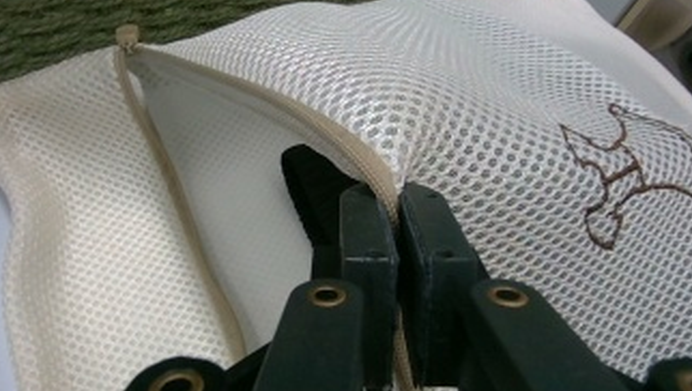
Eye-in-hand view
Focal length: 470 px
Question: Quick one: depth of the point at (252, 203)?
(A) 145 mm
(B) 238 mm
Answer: B

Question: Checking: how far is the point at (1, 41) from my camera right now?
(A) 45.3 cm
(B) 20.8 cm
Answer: B

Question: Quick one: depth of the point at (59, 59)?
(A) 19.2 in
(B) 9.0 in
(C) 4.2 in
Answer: B

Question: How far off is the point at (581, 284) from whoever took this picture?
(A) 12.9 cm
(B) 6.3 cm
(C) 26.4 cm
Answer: A

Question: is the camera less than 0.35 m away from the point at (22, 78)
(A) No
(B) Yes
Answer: B

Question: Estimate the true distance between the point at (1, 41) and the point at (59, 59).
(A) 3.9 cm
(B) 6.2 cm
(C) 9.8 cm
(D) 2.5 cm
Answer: D

